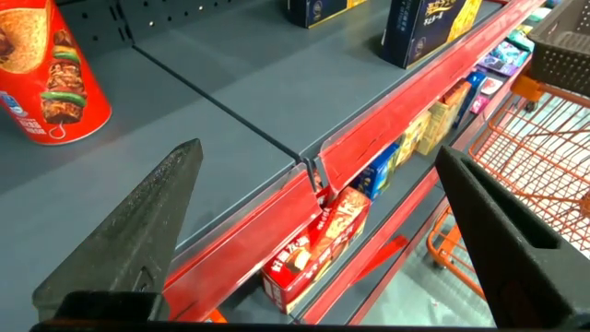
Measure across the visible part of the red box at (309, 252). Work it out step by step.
Physical size ~ 25.4 cm
Opposite edges: (270, 296), (362, 194)
Apparent size = sqrt((362 - 270)**2 + (296 - 194)**2) = 137 px
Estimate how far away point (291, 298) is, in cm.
51.8
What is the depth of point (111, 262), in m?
0.074
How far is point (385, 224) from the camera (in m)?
0.720
